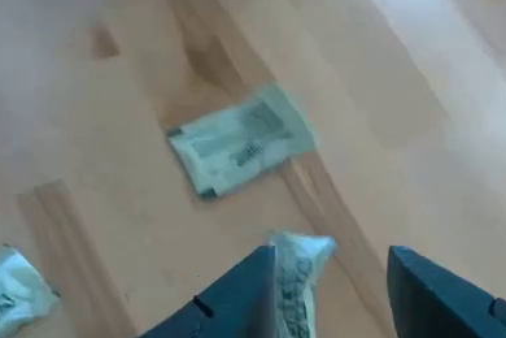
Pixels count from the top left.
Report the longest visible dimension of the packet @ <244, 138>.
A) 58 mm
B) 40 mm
A)

